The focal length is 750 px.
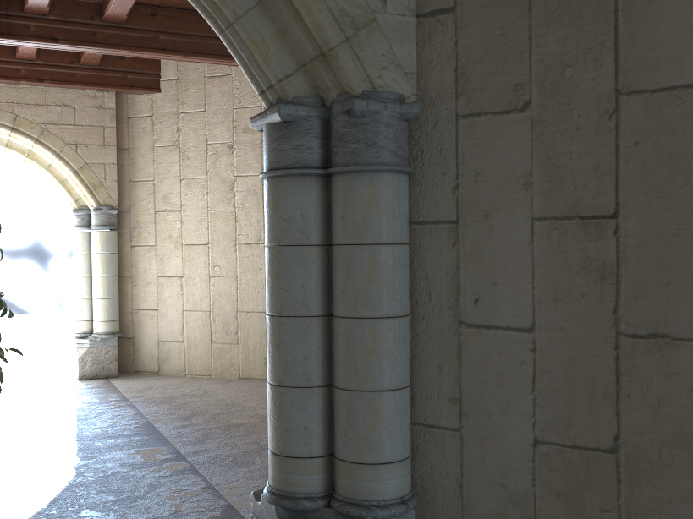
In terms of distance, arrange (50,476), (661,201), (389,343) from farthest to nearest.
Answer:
(50,476), (389,343), (661,201)

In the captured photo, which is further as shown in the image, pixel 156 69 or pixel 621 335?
pixel 156 69

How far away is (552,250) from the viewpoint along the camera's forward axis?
2.27 m

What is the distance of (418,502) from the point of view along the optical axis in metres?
2.54

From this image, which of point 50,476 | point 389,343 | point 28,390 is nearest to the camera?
point 389,343

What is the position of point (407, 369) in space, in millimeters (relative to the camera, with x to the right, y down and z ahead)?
(197, 359, 2433)

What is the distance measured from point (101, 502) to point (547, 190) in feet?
9.12

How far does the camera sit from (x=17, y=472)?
429 centimetres

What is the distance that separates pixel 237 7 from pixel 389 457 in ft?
4.90

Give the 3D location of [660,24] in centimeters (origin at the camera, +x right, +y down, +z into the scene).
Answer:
(85, -64, 209)

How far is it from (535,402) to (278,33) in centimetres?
141

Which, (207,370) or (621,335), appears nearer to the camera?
(621,335)

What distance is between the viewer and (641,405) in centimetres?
212

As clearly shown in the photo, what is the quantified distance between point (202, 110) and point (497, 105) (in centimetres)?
564

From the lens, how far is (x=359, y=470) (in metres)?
2.37

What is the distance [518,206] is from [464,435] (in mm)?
758

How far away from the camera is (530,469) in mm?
2312

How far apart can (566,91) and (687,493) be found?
3.86 ft

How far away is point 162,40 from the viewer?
20.5 feet

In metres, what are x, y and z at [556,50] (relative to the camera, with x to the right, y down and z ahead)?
(0.62, -0.62, 2.25)

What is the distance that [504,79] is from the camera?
235 cm

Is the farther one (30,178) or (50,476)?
(30,178)

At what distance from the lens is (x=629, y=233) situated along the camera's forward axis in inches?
84.2
